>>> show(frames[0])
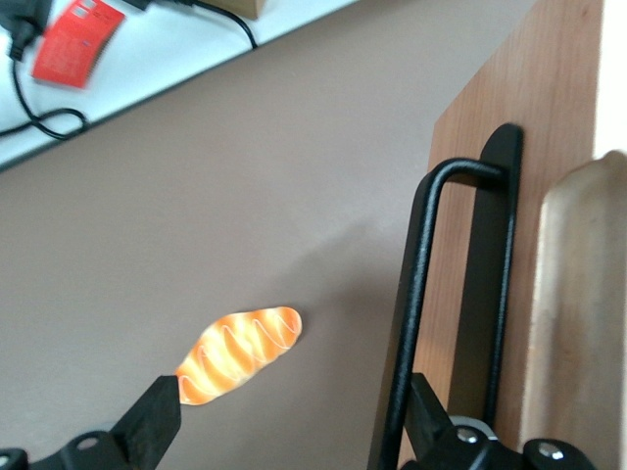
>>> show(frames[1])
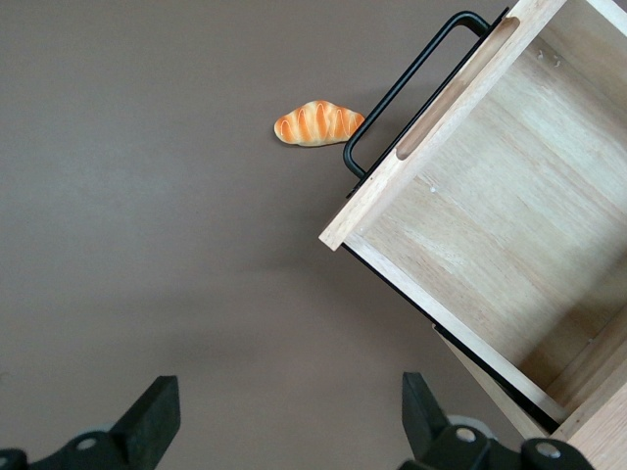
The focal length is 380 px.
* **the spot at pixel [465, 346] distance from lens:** 31 cm
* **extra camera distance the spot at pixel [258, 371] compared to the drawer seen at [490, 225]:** 25 cm
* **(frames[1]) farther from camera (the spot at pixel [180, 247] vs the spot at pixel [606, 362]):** The spot at pixel [180, 247]
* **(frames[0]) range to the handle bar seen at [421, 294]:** 14 cm
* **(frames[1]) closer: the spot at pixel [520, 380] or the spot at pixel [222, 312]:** The spot at pixel [520, 380]
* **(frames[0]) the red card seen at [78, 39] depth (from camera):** 38 cm
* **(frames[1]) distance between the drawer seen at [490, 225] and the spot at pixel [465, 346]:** 13 cm
